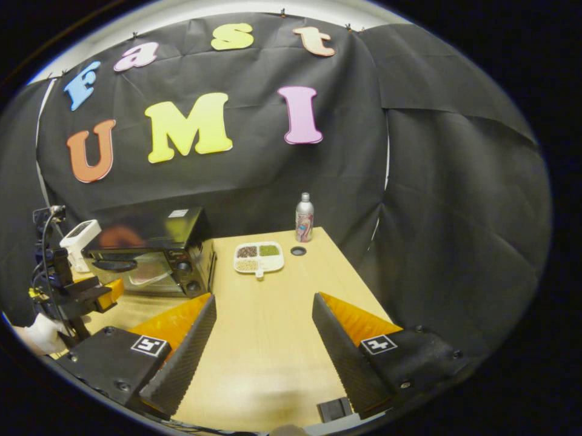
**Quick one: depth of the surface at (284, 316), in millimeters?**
I'd say 397 millimeters.

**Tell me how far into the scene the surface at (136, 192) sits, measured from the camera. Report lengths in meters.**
Approximately 0.621 meters.

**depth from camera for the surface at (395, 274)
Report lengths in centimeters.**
About 86.2 centimeters from the camera.

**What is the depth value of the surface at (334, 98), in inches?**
27.1 inches from the camera.

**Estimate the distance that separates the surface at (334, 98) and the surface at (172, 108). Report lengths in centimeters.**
I'd say 69.1 centimeters.

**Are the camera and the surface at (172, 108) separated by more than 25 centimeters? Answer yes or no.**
Yes.

